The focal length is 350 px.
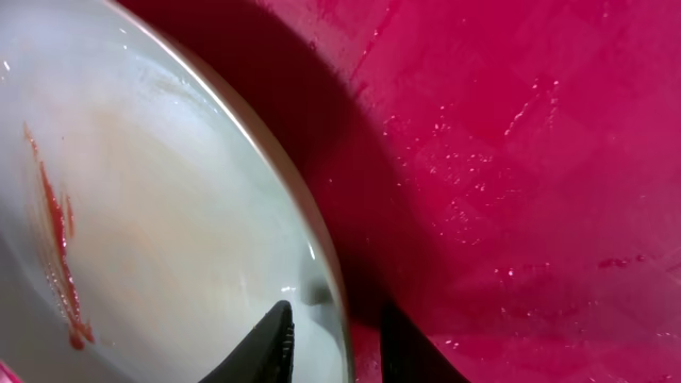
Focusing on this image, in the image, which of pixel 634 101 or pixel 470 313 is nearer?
pixel 634 101

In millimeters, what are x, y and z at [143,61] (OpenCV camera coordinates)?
(-49, -33, 87)

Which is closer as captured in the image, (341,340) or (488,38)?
(488,38)

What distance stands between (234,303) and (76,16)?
9.0 cm

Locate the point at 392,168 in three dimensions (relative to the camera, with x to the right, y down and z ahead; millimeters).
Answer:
(12, -5, 79)

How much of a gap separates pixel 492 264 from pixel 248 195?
0.062m

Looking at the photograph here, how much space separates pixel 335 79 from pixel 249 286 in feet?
0.213

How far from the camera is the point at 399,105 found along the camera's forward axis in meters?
0.073

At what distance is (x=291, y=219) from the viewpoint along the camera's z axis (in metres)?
0.088

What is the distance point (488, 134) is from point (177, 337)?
0.123 metres

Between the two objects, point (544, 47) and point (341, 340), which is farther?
point (341, 340)

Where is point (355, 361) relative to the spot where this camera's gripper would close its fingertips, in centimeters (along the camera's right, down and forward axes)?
(0.6, 1.8, 1.1)

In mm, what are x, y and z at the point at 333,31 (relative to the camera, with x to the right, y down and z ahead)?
(-1, -34, 73)

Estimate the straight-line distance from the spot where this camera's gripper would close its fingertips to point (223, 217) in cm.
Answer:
4.2

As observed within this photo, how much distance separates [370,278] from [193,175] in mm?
56

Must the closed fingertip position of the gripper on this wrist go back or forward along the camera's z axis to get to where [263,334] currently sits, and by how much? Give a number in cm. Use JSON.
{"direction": "back", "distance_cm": 2.2}

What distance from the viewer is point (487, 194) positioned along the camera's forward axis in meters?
0.074

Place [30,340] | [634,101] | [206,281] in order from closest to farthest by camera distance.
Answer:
[634,101] → [206,281] → [30,340]

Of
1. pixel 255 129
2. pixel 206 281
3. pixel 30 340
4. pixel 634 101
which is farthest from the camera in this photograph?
pixel 30 340

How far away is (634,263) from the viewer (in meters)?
0.070

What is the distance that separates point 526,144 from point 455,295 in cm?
4.0

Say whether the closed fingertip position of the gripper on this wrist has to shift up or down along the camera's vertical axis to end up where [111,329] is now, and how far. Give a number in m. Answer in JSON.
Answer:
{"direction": "down", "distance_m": 0.021}

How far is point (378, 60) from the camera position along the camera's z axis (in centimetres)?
7.2

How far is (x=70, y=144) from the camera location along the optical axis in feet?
0.355

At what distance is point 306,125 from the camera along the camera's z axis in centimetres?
8.2

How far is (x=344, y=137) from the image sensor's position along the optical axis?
80mm

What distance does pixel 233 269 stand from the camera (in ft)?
0.338
